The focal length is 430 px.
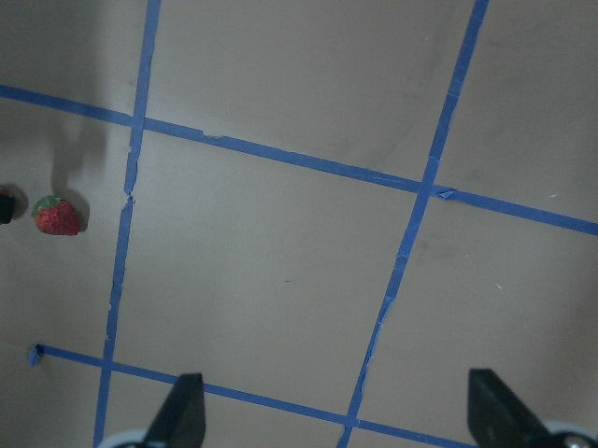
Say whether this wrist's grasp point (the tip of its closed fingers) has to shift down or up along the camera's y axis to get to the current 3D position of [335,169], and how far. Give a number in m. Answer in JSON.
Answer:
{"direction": "up", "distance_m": 0.104}

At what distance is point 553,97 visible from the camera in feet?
1.097

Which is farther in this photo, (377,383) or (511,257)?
(377,383)

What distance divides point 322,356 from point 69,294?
24.3 centimetres

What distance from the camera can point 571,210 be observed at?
357mm

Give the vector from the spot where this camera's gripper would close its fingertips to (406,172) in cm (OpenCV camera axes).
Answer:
(7.5, -10.2, 19.6)

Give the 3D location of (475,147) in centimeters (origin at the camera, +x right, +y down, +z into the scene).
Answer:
(14.0, -6.3, 34.8)

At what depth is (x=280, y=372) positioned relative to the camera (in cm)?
41.3

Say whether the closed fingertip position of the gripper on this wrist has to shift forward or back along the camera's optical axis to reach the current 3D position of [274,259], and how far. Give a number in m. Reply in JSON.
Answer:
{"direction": "forward", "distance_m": 0.222}

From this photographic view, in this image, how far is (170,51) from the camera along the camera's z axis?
34.1 centimetres

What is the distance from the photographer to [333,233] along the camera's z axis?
1.225ft

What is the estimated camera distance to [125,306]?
0.403m

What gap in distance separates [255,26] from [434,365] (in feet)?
1.089

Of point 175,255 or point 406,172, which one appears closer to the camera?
point 406,172

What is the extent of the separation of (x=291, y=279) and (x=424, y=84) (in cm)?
19.6

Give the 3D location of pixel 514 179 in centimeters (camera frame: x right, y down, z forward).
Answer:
(17.4, -3.7, 35.3)

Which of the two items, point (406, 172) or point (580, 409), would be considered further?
point (580, 409)

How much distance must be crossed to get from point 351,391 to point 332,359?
3.9 cm

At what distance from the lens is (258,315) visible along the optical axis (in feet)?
1.306

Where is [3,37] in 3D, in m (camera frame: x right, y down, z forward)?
(-0.238, -0.150, 0.344)

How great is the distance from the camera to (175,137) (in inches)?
14.12

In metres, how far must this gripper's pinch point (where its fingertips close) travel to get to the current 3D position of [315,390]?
0.275

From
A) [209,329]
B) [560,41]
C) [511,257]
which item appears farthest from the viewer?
[209,329]

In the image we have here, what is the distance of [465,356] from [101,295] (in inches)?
13.40

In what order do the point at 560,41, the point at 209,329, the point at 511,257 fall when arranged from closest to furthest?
1. the point at 560,41
2. the point at 511,257
3. the point at 209,329

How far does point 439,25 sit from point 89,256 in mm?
351

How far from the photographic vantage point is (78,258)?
392 mm
